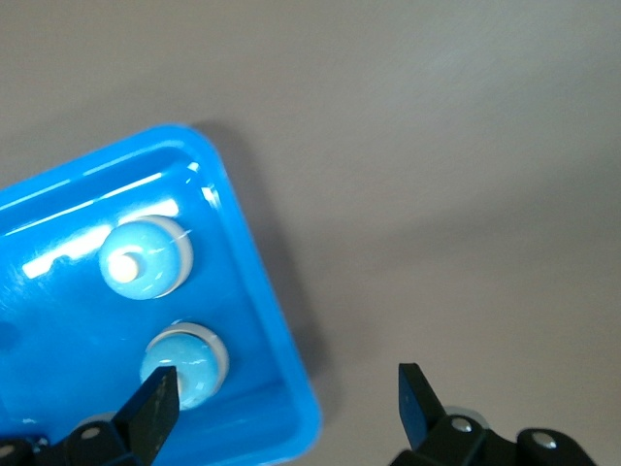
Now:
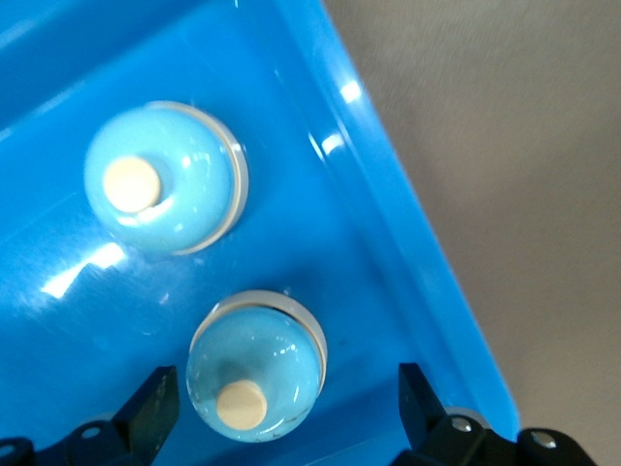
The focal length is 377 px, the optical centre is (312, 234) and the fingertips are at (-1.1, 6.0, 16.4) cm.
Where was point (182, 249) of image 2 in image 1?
[149, 298]
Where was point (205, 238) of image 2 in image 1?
[163, 292]
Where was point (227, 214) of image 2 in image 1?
[176, 279]
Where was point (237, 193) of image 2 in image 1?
[183, 268]
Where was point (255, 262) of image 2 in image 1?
[192, 305]
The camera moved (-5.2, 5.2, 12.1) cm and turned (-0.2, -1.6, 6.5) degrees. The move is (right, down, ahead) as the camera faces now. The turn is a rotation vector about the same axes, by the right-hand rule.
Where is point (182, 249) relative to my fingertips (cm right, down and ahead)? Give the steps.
In image 1: (149, 298)
Lens distortion: small
Corrected for the turn = (149, 298) rotated by (0.2, 1.6, -6.5) degrees = (170, 313)
Shift in y = 313 - 249 = 64 px
Pixels from centre = 313 - 234 = 79 px
Depth = (focal length · move down - pixels from centre · move ahead) / shift = (377 · 5.2 - 79 · 12.1) / 64 = (1960.4 - 955.9) / 64 = 1004.5 / 64 = 15.7 cm
Right of the camera = (x - centre x) · depth / focal length = (182 - 312) · 15.7 / 377 = -5.4 cm
Down from the camera = (y - centre y) · depth / focal length = (249 - 234) · 15.7 / 377 = 0.6 cm
Offset = (right, down, depth) - fingertips = (-5.4, 0.6, 15.7) - (-1.1, 6.0, 16.4) = (-4.3, -5.4, -0.7) cm
Between the fingers? no
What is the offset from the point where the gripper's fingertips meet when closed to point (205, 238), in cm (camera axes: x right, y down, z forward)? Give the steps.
In image 1: (163, 292)
Lens distortion: small
Corrected for the turn = (163, 292) rotated by (0.2, 1.6, -6.5) degrees = (182, 306)
Shift in y = 306 - 238 = 68 px
Pixels from centre = 306 - 234 = 72 px
Depth = (focal length · move down - pixels from centre · move ahead) / shift = (377 · 5.2 - 72 · 12.1) / 68 = (1960.4 - 871.2) / 68 = 1089.2 / 68 = 16.0 cm
Right of the camera = (x - centre x) · depth / focal length = (205 - 312) · 16.0 / 377 = -4.5 cm
Down from the camera = (y - centre y) · depth / focal length = (238 - 234) · 16.0 / 377 = 0.2 cm
Offset = (right, down, depth) - fingertips = (-4.5, 0.2, 16.0) - (-1.1, 6.0, 16.4) = (-3.4, -5.8, -0.4) cm
Between the fingers? no
